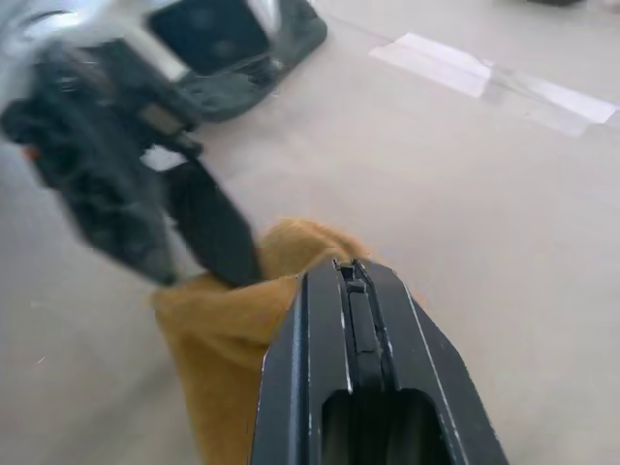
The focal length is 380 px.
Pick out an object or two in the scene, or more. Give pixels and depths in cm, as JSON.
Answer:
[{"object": "sock", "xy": [224, 329], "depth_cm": 11.0}]

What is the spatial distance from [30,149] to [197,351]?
0.085 meters

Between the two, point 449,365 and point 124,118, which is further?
point 124,118

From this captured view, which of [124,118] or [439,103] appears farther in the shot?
[439,103]

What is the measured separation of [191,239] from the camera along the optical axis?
0.535 feet

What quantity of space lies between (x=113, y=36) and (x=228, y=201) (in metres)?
0.076

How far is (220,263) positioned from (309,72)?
21.3 centimetres

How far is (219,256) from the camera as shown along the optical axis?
0.157 m

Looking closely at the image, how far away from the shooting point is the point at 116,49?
0.142 meters

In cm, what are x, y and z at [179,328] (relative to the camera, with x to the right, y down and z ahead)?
(-4.1, 3.1, 12.4)

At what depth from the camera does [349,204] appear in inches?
8.44

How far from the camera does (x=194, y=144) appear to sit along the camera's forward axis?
0.171 meters

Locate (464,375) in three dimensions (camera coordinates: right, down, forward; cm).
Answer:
(2.5, 2.3, 6.1)

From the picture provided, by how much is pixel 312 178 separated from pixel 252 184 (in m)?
0.036

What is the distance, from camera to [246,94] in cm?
27.5

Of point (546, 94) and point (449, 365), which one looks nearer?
point (449, 365)

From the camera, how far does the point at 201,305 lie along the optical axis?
11.8cm

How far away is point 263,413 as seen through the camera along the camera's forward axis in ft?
0.182
